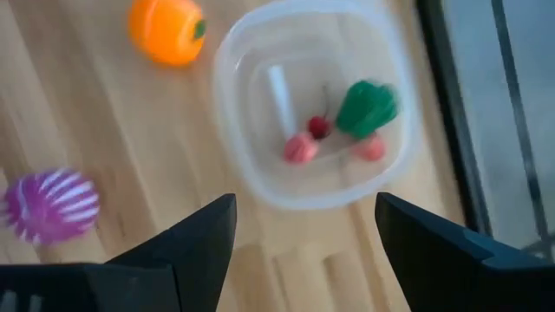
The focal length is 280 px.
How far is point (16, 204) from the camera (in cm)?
18.6
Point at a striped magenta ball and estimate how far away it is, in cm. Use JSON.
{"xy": [50, 205], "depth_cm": 18.8}
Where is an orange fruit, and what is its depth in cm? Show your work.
Pixel: (165, 31)
Opposite edges: (129, 34), (204, 34)
Apparent size = 204 − 129 = 75 px
Real size ≈ 5.4 cm
Distance = focal length × real size / apparent size = 280 × 5.4 / 75 = 20.2 cm
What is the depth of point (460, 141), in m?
0.315
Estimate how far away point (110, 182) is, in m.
0.232
